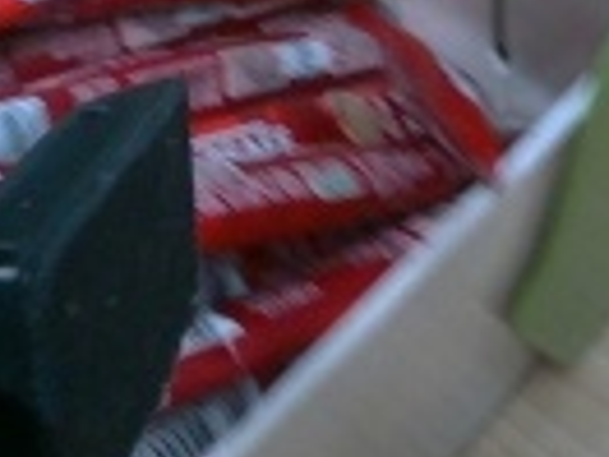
Between the white drawer at (x=343, y=445) and the spot at (x=140, y=11), the object deeper in the scene is the spot at (x=140, y=11).
The z-distance from the camera to the red packets at (x=71, y=71) is 205 mm.
The depth of the spot at (x=302, y=62) is 233 mm.
The spot at (x=62, y=6) sits 208 mm from the camera.
The spot at (x=408, y=242) has a depth from the camera of 193 mm.
The spot at (x=306, y=265) is at a depth of 184 mm.
